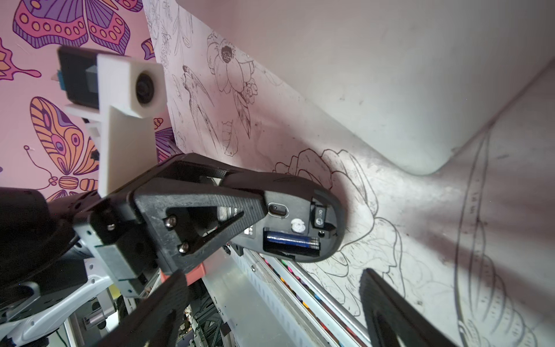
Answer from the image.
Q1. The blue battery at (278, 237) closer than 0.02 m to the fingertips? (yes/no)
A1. no

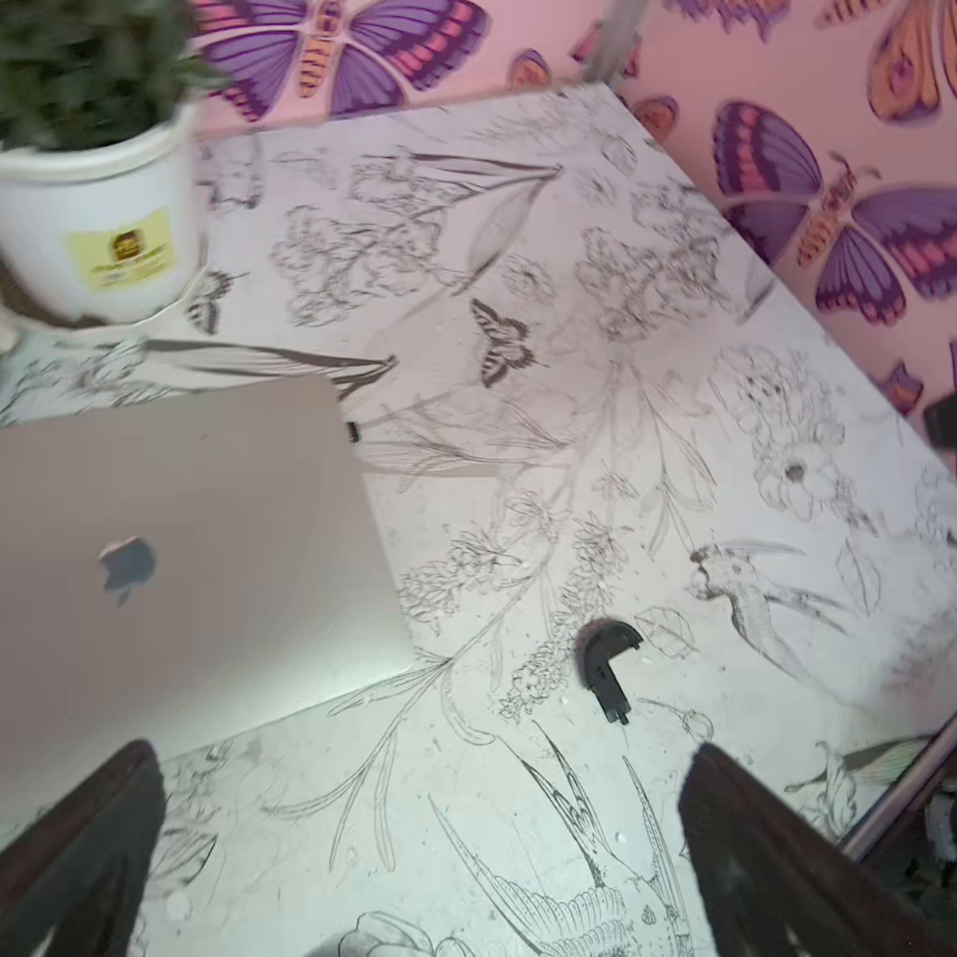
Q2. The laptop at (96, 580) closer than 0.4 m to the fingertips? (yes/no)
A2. yes

